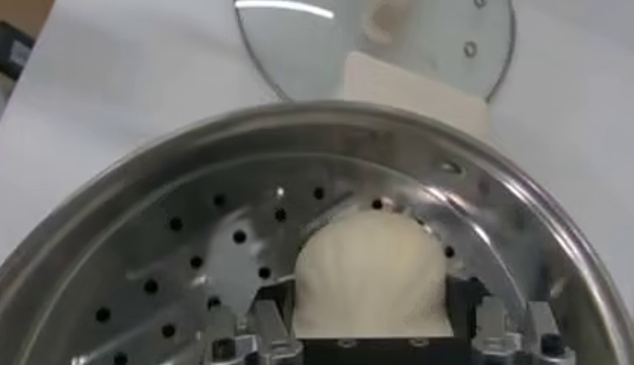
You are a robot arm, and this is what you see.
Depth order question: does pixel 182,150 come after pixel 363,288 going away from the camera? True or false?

False.

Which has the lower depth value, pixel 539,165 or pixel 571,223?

pixel 571,223

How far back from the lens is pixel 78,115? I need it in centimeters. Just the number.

40.9

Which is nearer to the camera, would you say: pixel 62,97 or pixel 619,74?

pixel 62,97

